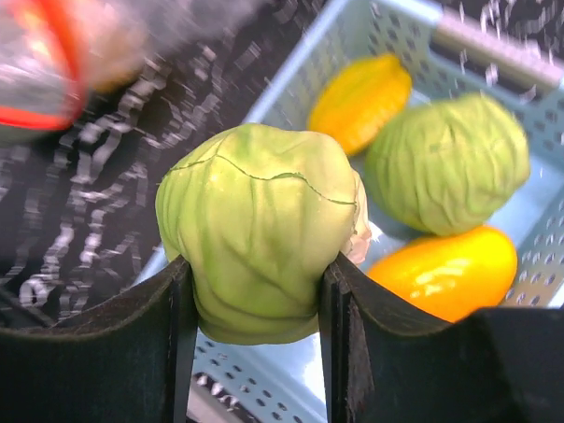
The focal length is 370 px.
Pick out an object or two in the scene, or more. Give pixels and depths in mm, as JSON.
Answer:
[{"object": "light-blue basket", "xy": [470, 49], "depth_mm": 225}, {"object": "yellow-orange pepper", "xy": [446, 272], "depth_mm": 232}, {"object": "light-green cabbage", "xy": [260, 227], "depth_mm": 109}]

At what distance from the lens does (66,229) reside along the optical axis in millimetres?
369

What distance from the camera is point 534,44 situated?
0.956ft

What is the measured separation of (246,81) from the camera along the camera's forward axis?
13.57 inches

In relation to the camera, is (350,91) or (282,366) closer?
(350,91)

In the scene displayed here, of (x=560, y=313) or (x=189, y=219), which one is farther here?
(x=189, y=219)

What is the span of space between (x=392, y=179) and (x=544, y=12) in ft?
0.706

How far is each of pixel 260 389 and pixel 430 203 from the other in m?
0.186

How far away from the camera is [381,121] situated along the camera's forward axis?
0.877 feet

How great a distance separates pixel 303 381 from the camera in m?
0.295

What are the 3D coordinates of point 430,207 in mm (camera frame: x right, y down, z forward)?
(86, -2, 211)

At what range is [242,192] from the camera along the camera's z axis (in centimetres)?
11.2

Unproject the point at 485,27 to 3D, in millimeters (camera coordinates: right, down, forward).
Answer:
(169, -153, 302)

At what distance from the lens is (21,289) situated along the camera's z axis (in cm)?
37.2

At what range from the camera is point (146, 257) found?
1.130ft

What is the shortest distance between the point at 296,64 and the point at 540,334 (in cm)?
24.2

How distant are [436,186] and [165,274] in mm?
159

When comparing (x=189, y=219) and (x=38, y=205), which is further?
(x=38, y=205)
